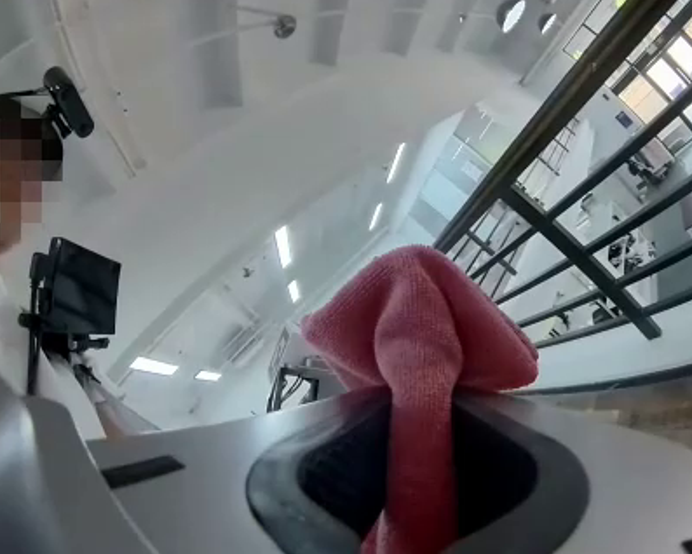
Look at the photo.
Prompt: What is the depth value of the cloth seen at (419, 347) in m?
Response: 0.075

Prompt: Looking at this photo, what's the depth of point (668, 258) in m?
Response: 0.392

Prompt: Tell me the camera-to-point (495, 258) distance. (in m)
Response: 0.933

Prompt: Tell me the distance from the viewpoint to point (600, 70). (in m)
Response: 0.290

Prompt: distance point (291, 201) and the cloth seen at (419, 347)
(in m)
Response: 2.458

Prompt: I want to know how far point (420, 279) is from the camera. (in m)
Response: 0.079

